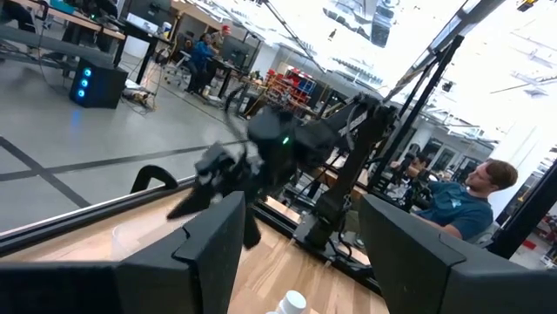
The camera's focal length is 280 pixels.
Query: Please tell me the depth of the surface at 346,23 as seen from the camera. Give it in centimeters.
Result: ~495.3 centimeters
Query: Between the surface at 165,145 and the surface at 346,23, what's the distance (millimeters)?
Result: ~3727 millimeters
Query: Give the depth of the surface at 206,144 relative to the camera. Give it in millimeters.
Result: ~4062 millimeters
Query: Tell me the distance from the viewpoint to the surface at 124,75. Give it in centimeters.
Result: ~348.0 centimeters
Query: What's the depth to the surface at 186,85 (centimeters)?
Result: ~556.2 centimeters
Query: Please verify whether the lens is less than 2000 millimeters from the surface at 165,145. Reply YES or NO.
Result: NO
